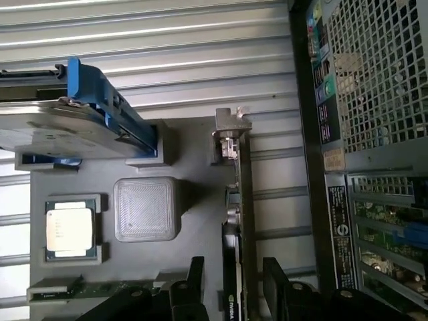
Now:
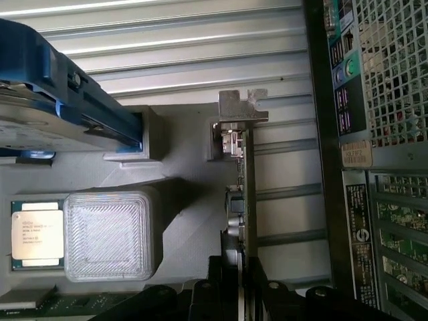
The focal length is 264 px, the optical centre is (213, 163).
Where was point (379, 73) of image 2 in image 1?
[348, 94]
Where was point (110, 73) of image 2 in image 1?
[127, 90]
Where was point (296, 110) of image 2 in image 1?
[286, 122]
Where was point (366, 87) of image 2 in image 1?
[339, 104]
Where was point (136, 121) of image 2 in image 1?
[152, 132]
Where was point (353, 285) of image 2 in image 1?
[335, 273]
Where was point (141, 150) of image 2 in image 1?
[156, 156]
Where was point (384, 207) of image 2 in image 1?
[360, 205]
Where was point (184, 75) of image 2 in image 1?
[191, 93]
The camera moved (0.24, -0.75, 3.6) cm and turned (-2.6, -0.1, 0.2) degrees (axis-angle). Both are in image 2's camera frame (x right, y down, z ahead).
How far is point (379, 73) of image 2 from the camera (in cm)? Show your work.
Same point in image 1: (348, 94)
Lens distortion: small
Without the rotation = (348, 94) rotated by (2.6, 0.1, -0.2) degrees = (350, 80)
Disparity in x = 350 - 379 = -29 px
Pixels from centre = 350 - 213 = 137 px
Depth = (focal length * move right - pixels from centre * move ahead) / disparity = (264 * 0.24 - 137 * 3.6) / (-29) = (63.36 - 493.2) / (-29) = -429.84 / (-29) = 14.8 cm
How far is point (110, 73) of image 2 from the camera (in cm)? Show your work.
Same point in image 1: (127, 90)
Lens distortion: small
Without the rotation = (127, 90) rotated by (2.6, 0.1, -0.2) degrees = (126, 77)
Disparity in x = 126 - 110 = 16 px
Pixels from centre = 126 - 213 = -87 px
Depth = (focal length * move right - pixels from centre * move ahead) / disparity = (264 * 0.24 - (-87) * 3.6) / 16 = (63.36 - (-313.2)) / 16 = 376.56 / 16 = 23.5 cm
